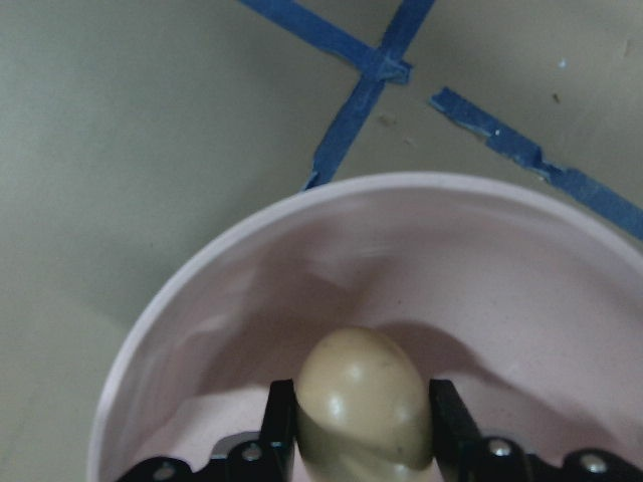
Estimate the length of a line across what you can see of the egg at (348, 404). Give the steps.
Actual size ~ 3.7 cm
Edges: (298, 404), (428, 404)
Apparent size = 428 - 298 = 130 px
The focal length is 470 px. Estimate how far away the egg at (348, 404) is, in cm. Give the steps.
Distance from the camera = focal length * actual size / apparent size = 470 * 3.7 / 130 = 13.4 cm
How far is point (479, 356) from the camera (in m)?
0.164
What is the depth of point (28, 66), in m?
0.163
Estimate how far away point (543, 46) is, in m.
0.165
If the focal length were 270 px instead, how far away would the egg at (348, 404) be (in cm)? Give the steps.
Distance from the camera = focal length * actual size / apparent size = 270 * 3.7 / 130 = 7.7 cm
